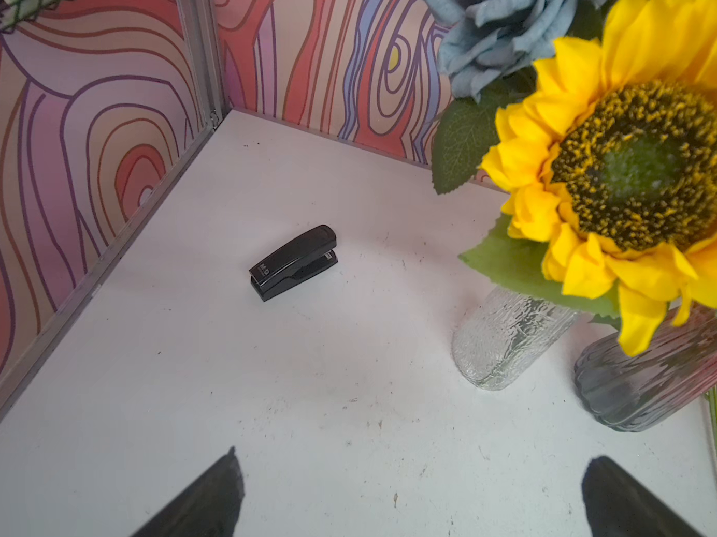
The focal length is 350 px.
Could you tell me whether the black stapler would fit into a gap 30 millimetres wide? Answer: no
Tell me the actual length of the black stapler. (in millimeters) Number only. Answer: 102
